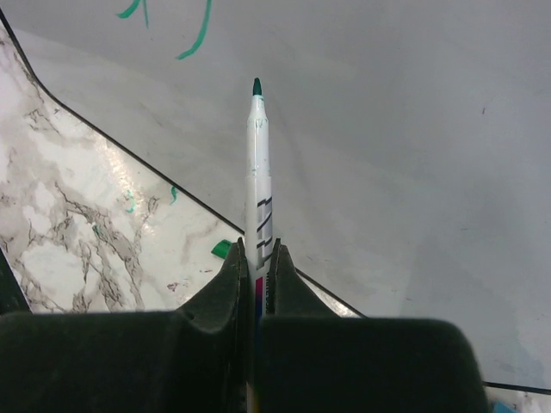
From the viewpoint of this photo, point (233, 169) is 28.1 centimetres away.
Between point (161, 367) and point (504, 171), the one more in the foreground is point (161, 367).
The estimated distance from point (504, 171) to point (161, 367) is 33.9 centimetres.
